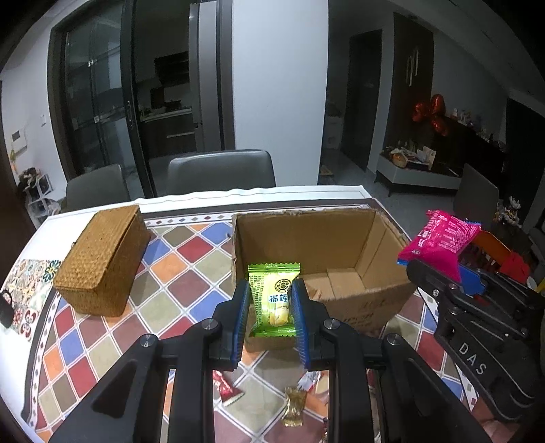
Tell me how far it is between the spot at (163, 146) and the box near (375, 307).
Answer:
~3.538 metres
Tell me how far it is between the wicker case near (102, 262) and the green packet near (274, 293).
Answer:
~0.349 metres
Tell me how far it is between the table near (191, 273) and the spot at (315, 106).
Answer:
~1.257 metres
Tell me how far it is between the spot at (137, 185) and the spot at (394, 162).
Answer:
~2.566 metres
